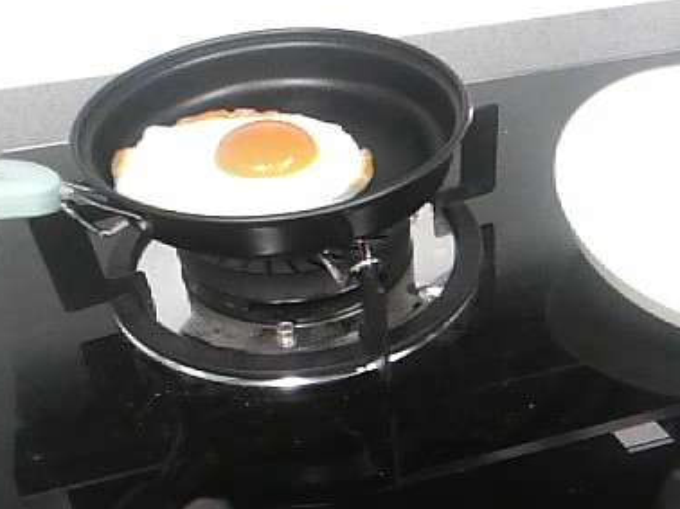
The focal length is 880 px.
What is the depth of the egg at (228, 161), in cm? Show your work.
Physical size ~ 10.8 cm
Edge pixels: (114, 161), (373, 161)
Apparent size = 373 - 114 = 259 px
Depth = focal length * physical size / apparent size = 880 * 10.8 / 259 = 36.7 cm
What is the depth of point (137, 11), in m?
0.592
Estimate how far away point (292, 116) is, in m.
0.401
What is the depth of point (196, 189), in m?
0.360
